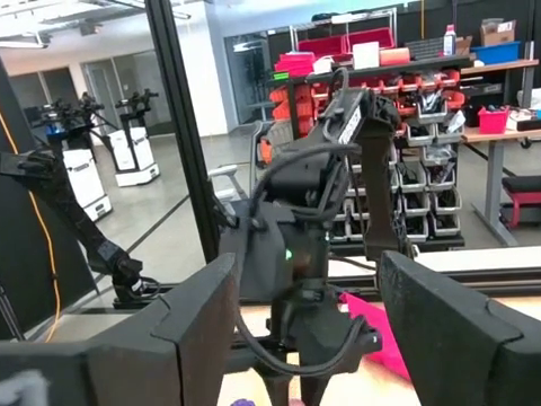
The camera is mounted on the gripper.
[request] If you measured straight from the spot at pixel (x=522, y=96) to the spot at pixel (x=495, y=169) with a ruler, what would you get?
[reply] Going straight from the spot at pixel (x=522, y=96) to the spot at pixel (x=495, y=169) covers 4.9 feet.
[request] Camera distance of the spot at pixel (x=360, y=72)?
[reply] The distance between the lens and the spot at pixel (x=360, y=72) is 6.8 feet.
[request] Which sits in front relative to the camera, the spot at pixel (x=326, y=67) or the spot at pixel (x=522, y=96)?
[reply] In the comparison between the spot at pixel (x=326, y=67) and the spot at pixel (x=522, y=96), the closer to the camera is the spot at pixel (x=326, y=67).
